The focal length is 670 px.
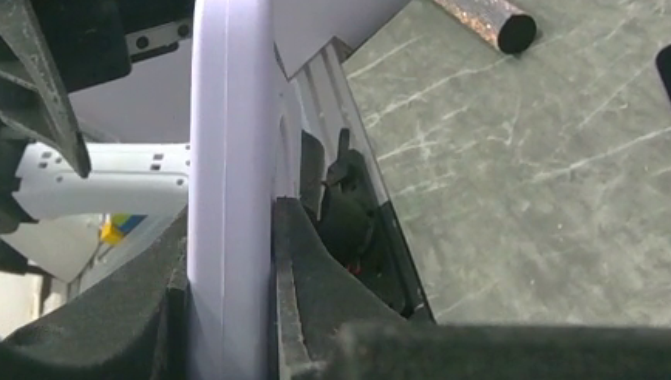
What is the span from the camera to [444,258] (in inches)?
21.79

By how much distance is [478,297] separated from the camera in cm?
51.4

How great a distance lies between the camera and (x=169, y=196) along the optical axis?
53.4 cm

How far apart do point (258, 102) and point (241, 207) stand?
0.017 m

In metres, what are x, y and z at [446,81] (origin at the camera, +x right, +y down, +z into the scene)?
(0.104, -0.105, 0.646)

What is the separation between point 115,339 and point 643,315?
0.417 m

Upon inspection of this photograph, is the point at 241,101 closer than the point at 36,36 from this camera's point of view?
Yes

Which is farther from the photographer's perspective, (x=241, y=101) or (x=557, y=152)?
(x=557, y=152)

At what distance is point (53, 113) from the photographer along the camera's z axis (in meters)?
0.227

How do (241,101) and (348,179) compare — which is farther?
(348,179)

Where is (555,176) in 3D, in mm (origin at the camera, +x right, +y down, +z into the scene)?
(162, -11, 514)

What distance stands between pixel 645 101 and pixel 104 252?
78.5 centimetres

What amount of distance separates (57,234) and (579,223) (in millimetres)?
800

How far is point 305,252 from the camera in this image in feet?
0.351

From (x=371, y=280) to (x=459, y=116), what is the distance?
0.166m

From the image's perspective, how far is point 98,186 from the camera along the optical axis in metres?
0.537

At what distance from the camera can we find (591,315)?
45.1 centimetres

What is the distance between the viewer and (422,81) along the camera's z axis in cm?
67.1

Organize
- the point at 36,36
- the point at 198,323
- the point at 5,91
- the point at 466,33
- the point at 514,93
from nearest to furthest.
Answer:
the point at 198,323, the point at 36,36, the point at 5,91, the point at 514,93, the point at 466,33

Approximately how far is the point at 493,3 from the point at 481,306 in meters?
0.264

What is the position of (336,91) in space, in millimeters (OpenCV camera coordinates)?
(0, -113, 766)

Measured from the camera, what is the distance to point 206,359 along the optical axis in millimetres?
97

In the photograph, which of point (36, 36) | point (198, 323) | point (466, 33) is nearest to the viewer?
point (198, 323)
